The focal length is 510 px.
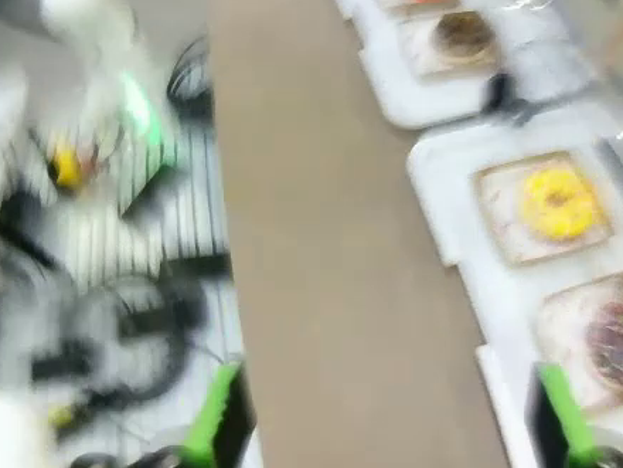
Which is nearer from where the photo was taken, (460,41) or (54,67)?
(460,41)

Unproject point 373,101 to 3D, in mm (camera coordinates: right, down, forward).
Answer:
(85, -188, 712)

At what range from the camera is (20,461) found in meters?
0.331

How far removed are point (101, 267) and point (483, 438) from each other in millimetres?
666

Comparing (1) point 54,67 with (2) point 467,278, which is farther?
(1) point 54,67

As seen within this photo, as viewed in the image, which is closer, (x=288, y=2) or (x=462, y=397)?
(x=462, y=397)

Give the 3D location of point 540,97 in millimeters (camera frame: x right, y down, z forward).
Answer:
(308, -188, 637)

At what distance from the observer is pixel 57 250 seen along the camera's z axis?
2.884ft

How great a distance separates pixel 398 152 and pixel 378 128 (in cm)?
5.0

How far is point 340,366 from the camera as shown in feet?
1.761

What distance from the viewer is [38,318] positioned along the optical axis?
2.657ft

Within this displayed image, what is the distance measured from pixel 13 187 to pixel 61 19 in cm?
40.4

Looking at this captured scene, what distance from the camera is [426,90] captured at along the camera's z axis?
0.690 m

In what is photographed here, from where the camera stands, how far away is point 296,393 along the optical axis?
0.531 metres

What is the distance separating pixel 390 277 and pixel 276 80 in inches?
14.79

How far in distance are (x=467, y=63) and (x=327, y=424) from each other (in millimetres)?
524

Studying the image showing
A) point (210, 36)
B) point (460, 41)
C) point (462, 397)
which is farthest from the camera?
point (210, 36)

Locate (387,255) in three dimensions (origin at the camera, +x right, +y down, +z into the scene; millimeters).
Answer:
(87, 25, 588)

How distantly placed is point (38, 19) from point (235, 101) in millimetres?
373

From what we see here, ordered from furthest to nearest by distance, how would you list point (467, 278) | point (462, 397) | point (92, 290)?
point (92, 290) > point (467, 278) > point (462, 397)

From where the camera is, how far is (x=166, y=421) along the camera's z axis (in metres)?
0.688

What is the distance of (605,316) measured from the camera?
0.465 meters

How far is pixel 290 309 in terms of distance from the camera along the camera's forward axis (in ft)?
1.900
